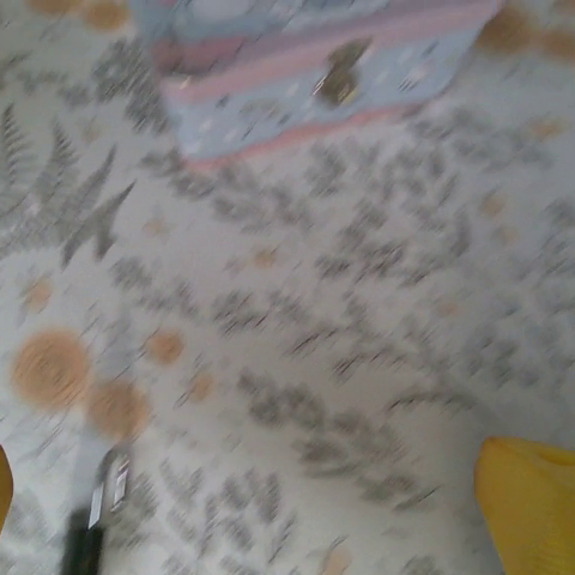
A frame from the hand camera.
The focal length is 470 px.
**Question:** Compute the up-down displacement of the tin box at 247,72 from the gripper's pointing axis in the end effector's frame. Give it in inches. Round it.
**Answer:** 3 inches up

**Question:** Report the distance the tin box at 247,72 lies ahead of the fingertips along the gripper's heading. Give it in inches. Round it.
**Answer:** roughly 6 inches

